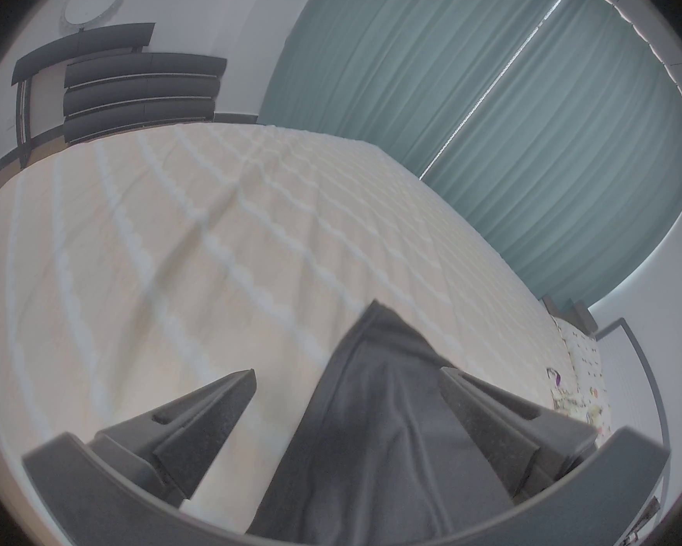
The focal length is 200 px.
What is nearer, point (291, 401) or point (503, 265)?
point (291, 401)

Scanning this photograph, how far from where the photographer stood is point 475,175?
107.3cm

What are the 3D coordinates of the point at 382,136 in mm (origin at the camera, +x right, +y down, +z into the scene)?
(291, -970, 1248)

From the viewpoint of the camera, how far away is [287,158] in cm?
38.5

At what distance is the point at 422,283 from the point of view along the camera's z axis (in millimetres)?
319

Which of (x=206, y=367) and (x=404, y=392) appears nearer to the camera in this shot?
(x=206, y=367)

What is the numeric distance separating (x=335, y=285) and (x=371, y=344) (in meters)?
0.077

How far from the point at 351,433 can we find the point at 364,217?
0.324 m

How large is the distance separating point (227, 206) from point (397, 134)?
4.615 feet

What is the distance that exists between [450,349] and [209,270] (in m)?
0.310

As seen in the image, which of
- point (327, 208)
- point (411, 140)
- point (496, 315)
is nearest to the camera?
point (327, 208)

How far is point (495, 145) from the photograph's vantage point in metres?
0.918

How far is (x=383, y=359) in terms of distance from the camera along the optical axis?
179mm

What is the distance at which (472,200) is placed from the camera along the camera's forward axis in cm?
115.4

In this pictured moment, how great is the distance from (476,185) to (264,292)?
4.769ft

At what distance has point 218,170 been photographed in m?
0.260

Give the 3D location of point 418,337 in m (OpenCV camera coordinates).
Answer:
(0.089, 0.075, 0.217)

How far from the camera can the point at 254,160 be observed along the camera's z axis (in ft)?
1.048

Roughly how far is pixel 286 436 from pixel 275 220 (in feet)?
0.754

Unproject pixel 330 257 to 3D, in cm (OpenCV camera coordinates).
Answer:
(-1.3, -2.0, 25.1)

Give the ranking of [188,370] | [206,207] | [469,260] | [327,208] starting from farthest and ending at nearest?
[469,260]
[327,208]
[206,207]
[188,370]

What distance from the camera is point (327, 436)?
0.120 metres

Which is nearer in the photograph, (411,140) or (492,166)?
(492,166)
